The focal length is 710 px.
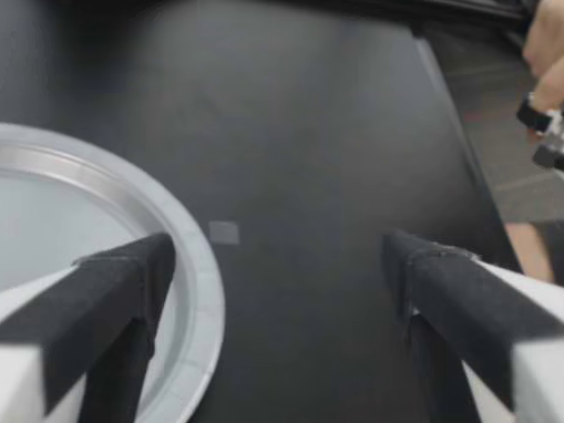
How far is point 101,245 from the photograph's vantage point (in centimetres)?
41.5

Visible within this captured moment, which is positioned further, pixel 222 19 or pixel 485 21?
pixel 485 21

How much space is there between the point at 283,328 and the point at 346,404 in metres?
0.057

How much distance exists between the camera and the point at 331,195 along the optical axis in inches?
19.62

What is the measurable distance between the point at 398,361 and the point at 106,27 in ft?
1.161

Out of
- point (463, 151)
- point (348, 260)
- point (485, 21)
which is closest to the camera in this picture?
point (348, 260)

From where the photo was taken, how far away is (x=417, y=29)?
2.280ft

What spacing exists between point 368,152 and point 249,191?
0.111m

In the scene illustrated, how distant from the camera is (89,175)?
17.48 inches

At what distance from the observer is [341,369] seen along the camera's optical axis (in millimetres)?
399

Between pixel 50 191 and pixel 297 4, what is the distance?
337 mm

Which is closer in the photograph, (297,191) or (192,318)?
(192,318)

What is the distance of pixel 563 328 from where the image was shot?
71 millimetres

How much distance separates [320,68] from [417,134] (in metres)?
0.103

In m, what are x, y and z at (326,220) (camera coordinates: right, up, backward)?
(0.030, -0.006, -0.479)

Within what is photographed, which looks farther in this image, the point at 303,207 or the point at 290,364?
the point at 303,207

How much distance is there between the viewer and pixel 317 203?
1.604 ft

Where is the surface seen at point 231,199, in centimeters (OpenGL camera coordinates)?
(-3.4, 0.8, -47.1)

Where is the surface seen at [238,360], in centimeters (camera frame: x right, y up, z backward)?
(-2.4, -8.2, -38.7)

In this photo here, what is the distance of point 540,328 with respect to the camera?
71mm

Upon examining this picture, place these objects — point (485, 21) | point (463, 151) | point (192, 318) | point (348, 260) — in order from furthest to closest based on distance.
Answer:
1. point (485, 21)
2. point (463, 151)
3. point (348, 260)
4. point (192, 318)

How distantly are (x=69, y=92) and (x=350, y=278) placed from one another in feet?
0.787

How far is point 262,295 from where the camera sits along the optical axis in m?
0.422
